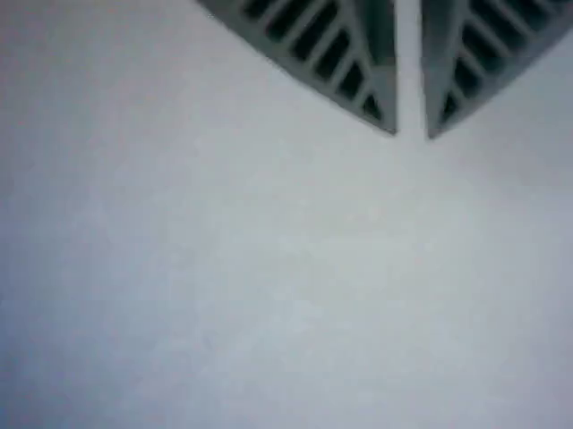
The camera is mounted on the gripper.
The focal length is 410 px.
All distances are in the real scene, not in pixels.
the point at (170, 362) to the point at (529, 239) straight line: 0.186 m.
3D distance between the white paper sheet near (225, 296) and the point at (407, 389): 0.104 m.
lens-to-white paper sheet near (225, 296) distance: 0.205 m.
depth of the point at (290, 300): 0.202 m.
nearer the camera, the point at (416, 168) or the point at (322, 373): The point at (416, 168).
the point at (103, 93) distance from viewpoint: 0.188 m.
